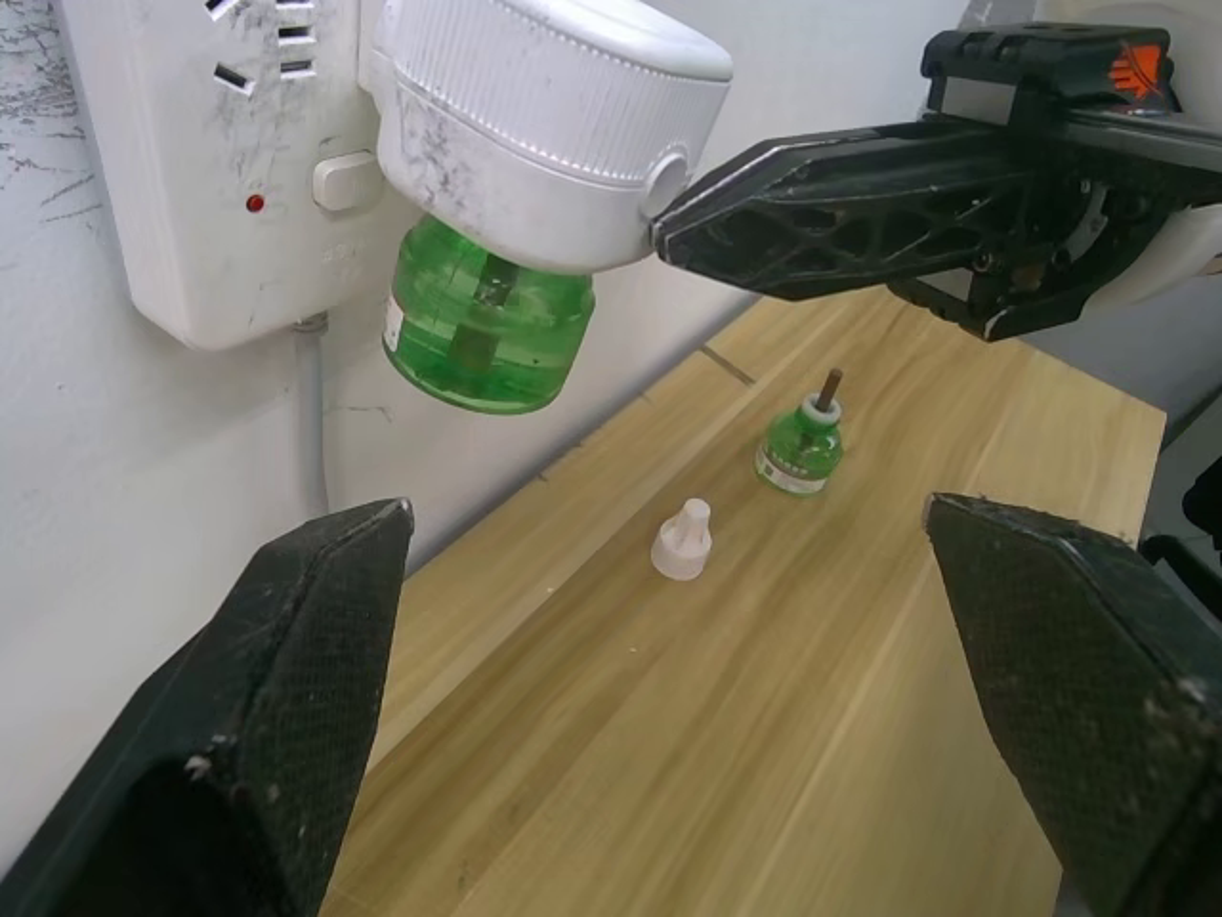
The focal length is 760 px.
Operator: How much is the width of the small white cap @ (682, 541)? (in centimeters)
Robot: 2.5 cm, roughly.
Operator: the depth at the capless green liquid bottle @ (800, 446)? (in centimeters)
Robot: Roughly 39.2 cm from the viewpoint.
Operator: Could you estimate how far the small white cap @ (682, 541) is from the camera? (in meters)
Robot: Around 0.344 m.
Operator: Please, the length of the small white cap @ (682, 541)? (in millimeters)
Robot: I make the small white cap @ (682, 541) about 41 mm.
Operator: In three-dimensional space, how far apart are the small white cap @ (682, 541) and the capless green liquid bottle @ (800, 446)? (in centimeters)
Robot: About 9.3 cm apart.
